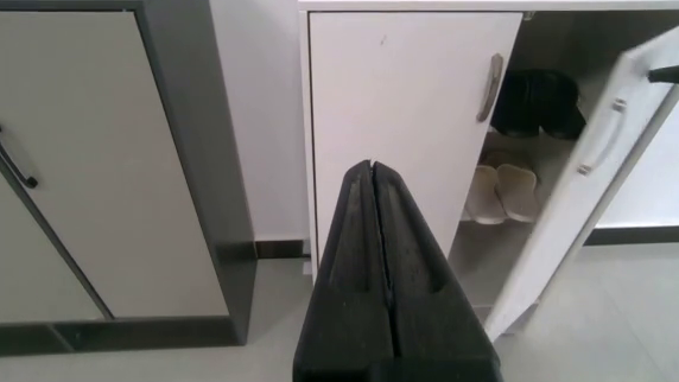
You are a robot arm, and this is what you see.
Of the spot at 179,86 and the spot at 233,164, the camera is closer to the spot at 179,86.
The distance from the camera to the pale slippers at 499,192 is eight hundred four millimetres.
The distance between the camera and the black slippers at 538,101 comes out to six hundred fifty-two millimetres.
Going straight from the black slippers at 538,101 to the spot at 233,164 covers five hundred ninety-eight millimetres.
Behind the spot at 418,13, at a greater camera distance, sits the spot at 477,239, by five hundred fifty-two millimetres.
